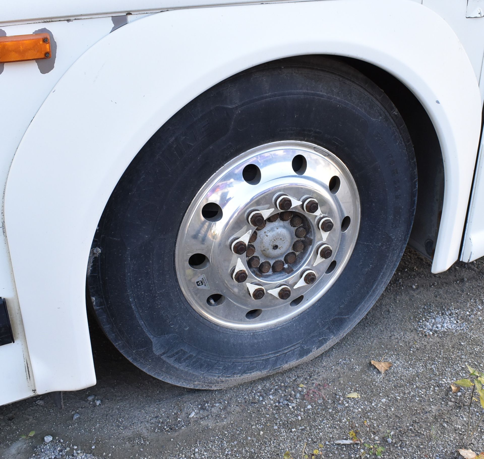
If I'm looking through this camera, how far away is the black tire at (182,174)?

Maybe 1.94 meters.

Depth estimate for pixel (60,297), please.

Pixel (60,297) sits about 1.85 meters away.

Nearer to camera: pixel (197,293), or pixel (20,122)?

Pixel (20,122) is closer to the camera.

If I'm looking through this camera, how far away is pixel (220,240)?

Maybe 2.06 meters.

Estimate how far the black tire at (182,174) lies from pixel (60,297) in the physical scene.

Somewhere around 0.45 meters.

